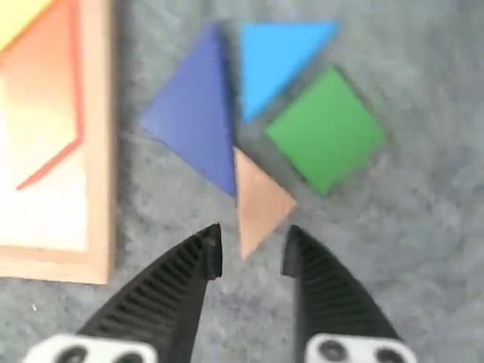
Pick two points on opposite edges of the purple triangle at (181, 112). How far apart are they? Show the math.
Actual size ≈ 3.3 cm
Edge pixels: (142, 115), (230, 109)
Size in pixels = √((230 - 142)² + (115 - 109)²) = 88 px
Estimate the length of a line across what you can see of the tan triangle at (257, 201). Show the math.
Actual size ≈ 2.4 cm
Edge pixels: (237, 203), (295, 200)
Size in pixels = √((295 - 237)² + (203 - 200)²) = 58 px
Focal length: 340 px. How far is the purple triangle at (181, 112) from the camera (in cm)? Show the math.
Distance from the camera = focal length · actual size / size in pixels = 340 · 3.3 / 88 = 12.8 cm
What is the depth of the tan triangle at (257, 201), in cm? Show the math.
Distance from the camera = focal length · actual size / size in pixels = 340 · 2.4 / 58 = 14.1 cm
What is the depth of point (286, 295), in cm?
16.3
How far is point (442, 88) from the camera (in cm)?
13.8
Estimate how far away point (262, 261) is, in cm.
15.8
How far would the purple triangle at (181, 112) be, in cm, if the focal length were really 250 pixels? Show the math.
Distance from the camera = focal length · actual size / size in pixels = 250 · 3.3 / 88 = 9.4 cm
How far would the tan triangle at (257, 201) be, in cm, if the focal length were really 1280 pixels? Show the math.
Distance from the camera = focal length · actual size / size in pixels = 1280 · 2.4 / 58 = 53.0 cm
